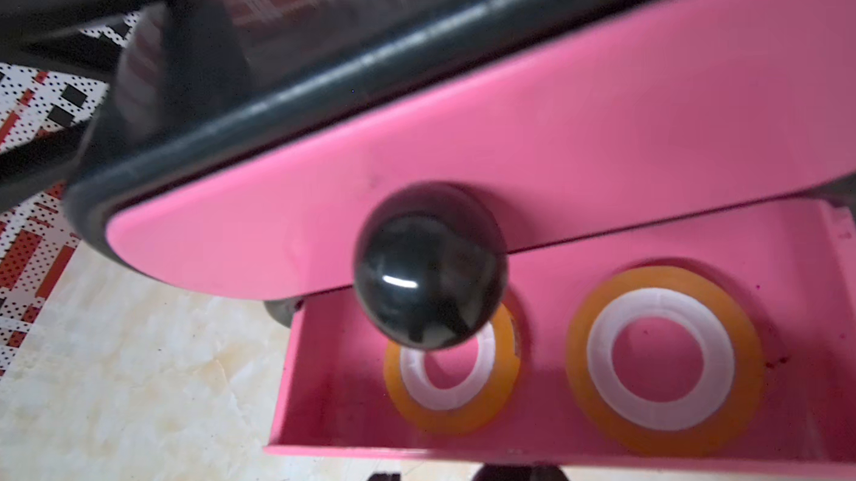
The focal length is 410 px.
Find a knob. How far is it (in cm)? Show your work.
Position in the image: (429, 252)
Opposite edges: (354, 266), (507, 266)
Apparent span = 507 - 354 = 153 px
Physical span ≈ 2.9 cm
Depth = focal length * physical span / apparent span = 410 * 2.9 / 153 = 7.8 cm
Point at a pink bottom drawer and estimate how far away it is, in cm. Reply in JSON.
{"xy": [839, 416], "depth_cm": 10.2}
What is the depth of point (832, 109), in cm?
6.7
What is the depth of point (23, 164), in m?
0.129
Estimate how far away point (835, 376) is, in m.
0.102
